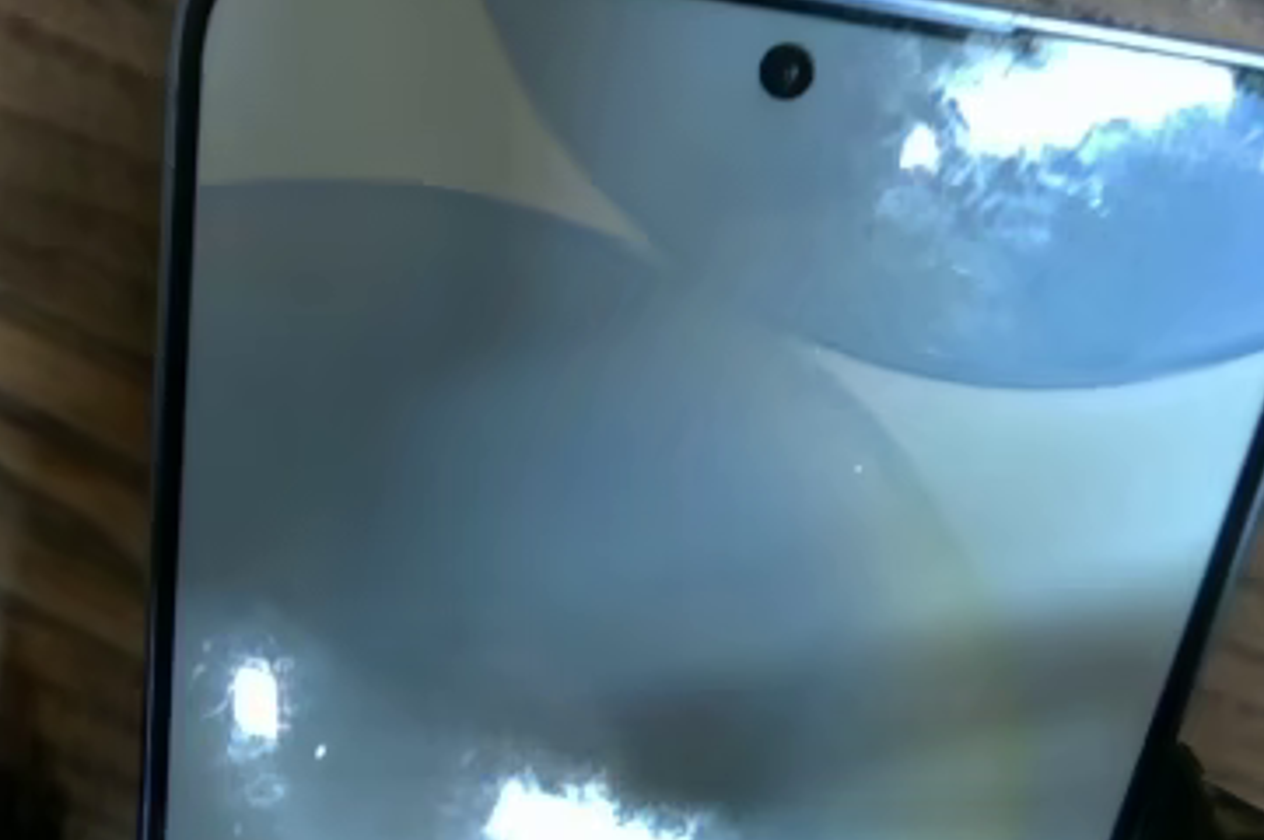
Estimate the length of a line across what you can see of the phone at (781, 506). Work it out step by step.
Physical span ≈ 8.1 cm
Edges: (154, 478), (1249, 528)
Span in the image = √((1249 - 154)² + (528 - 478)²) = 1096 px
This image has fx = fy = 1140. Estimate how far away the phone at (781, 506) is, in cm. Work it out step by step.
Depth = focal length × physical span / span in the image = 1140 × 8.1 / 1096 = 8.4 cm
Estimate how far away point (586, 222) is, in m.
0.077
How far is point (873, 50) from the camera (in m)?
0.073
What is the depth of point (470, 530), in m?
0.084
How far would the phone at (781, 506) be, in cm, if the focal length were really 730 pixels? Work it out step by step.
Depth = focal length × physical span / span in the image = 730 × 8.1 / 1096 = 5.4 cm
